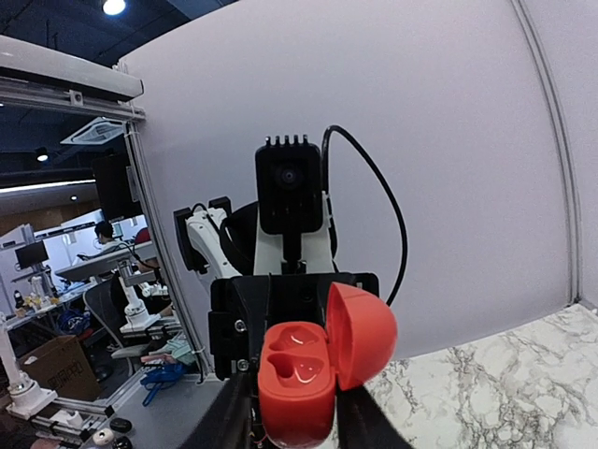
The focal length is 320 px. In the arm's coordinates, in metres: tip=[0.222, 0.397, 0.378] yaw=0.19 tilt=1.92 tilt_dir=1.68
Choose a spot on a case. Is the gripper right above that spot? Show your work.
Case: at (297, 374)
Where the gripper would land: below the picture
Error right in the picture ≈ 0.003 m
Error up in the picture ≈ -0.011 m, ignoring height (the point only appears above the landing spot because of the viewpoint)
Picture right, in the arm's axes = (cos(yaw), sin(yaw)) = (cos(0.19), sin(0.19)) = (0.982, 0.189)
Picture up, in the arm's axes = (-sin(yaw), cos(yaw)) = (-0.189, 0.982)
Move = error right × picture right + error up × picture up = 0.003 × (0.982, 0.189) + (-0.011) × (-0.189, 0.982) = (0.005, -0.010) m
Target = tip + move = (0.222, 0.397) + (0.005, -0.010) = (0.227, 0.387) m
Length of the move = √(0.005² + (-0.010)²) = 0.011 m
Lined up (within 0.02 m)? 0.011 < 0.02, so yes
